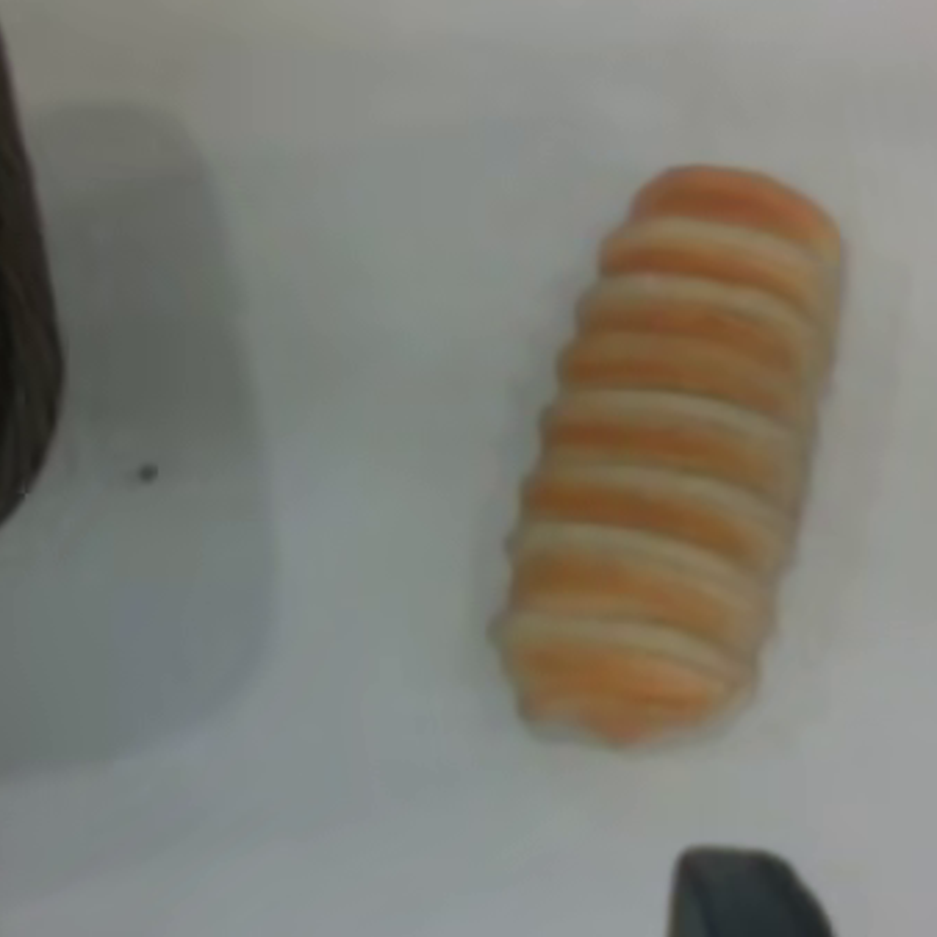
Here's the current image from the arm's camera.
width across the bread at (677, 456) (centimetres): 6.2
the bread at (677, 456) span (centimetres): 14.3
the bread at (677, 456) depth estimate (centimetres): 38.4
